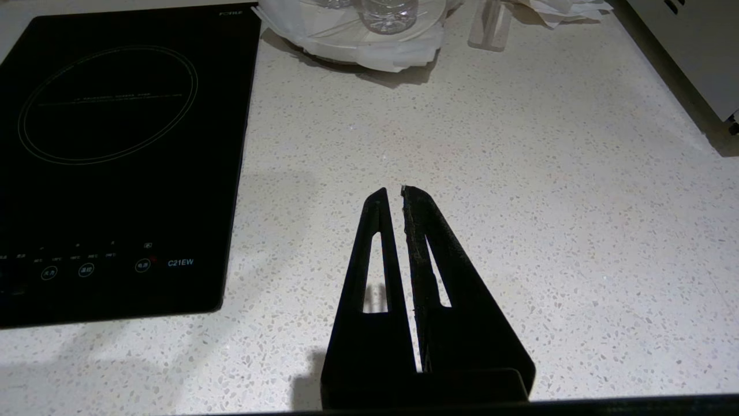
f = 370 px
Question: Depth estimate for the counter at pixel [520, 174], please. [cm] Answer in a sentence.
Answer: The camera's distance to the counter at pixel [520, 174] comes out to 34.8 cm.

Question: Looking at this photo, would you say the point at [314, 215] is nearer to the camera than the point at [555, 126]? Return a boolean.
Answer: true

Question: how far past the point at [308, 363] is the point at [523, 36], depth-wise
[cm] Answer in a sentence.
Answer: The front-to-back separation from the point at [308, 363] back to the point at [523, 36] is 19.0 cm.

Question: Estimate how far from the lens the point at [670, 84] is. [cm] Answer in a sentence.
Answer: The camera's distance to the point at [670, 84] comes out to 40.9 cm.

